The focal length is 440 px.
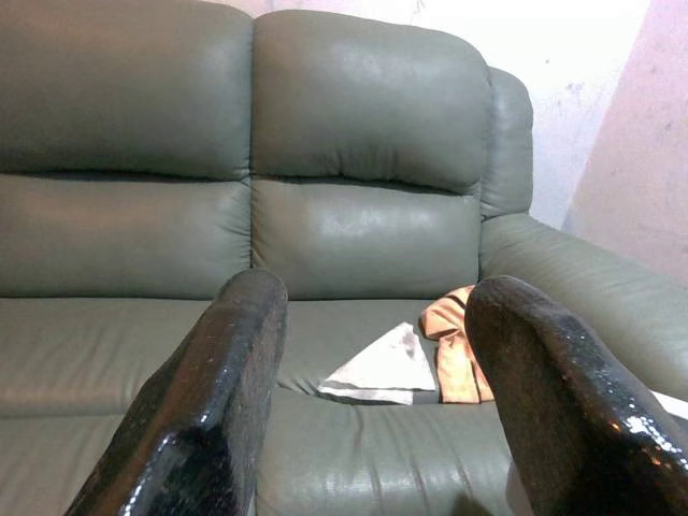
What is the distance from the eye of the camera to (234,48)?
0.840 meters

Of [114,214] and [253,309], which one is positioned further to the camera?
[114,214]

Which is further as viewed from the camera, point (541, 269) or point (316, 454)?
point (541, 269)

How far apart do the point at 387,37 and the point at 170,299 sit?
2.247 ft

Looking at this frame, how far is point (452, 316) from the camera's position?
806 millimetres

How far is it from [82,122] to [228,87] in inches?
10.92

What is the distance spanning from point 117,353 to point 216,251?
26.3 cm

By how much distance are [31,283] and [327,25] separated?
751 mm

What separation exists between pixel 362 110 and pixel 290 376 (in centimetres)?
52.6

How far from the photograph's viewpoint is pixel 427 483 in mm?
523

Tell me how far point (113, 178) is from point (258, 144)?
290 mm

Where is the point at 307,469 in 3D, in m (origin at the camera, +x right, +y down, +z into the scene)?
(-0.047, 0.251, 0.516)

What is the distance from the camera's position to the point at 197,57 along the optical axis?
0.817m

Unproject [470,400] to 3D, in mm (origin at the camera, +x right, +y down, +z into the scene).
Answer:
(189, 221, 672)

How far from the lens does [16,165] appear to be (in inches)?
32.60

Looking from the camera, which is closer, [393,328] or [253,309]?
[253,309]

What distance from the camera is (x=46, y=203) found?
82.4cm

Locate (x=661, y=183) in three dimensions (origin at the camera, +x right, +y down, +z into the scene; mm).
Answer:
(828, -196, 1147)

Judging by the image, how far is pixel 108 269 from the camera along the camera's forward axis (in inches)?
32.15

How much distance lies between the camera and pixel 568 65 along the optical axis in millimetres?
1234

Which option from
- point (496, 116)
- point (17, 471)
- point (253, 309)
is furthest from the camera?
point (496, 116)

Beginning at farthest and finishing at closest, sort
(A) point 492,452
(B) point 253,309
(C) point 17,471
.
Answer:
(A) point 492,452, (C) point 17,471, (B) point 253,309

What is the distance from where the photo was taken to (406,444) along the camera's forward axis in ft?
1.854
